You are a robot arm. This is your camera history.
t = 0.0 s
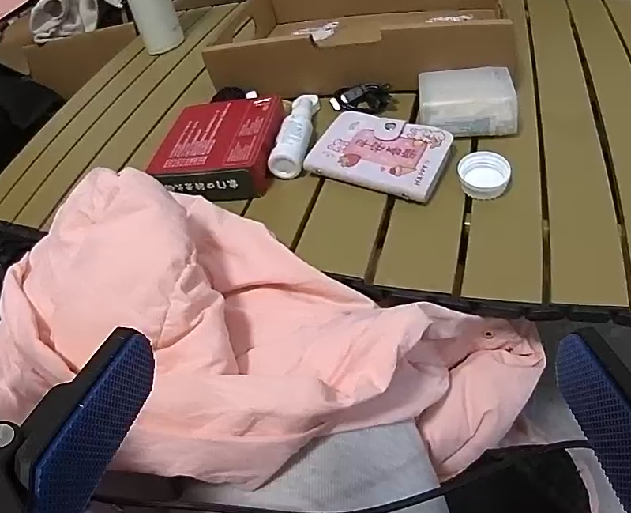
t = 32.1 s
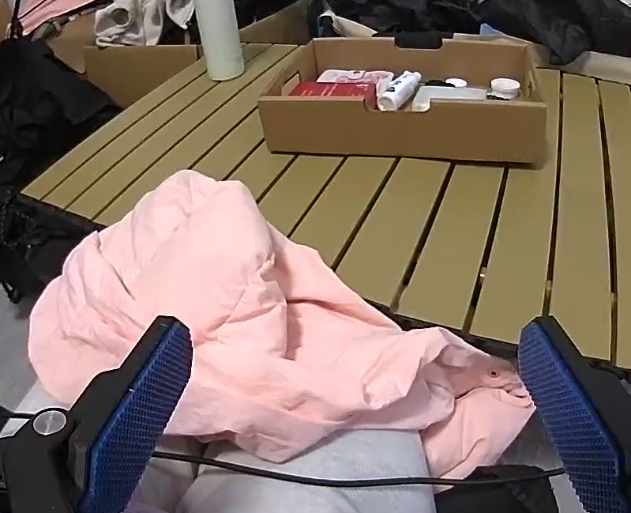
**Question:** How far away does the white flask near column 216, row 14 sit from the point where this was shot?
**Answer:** 669 millimeters.

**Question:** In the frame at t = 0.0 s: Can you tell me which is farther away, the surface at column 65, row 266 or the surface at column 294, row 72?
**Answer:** The surface at column 294, row 72.

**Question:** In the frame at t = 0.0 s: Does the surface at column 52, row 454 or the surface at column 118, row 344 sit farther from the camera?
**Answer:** The surface at column 118, row 344.

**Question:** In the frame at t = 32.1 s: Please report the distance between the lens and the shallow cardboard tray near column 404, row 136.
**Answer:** 504 millimeters.

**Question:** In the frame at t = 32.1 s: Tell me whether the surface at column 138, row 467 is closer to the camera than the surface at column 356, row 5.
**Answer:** Yes.

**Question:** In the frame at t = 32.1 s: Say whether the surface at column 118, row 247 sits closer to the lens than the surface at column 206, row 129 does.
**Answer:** Yes.

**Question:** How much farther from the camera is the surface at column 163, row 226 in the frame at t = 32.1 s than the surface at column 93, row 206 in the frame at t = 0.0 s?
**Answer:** 63 millimeters.

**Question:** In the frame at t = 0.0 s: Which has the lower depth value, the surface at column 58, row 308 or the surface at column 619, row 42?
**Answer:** The surface at column 58, row 308.

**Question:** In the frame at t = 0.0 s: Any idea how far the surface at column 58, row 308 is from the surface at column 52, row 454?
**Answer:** 240 millimeters.

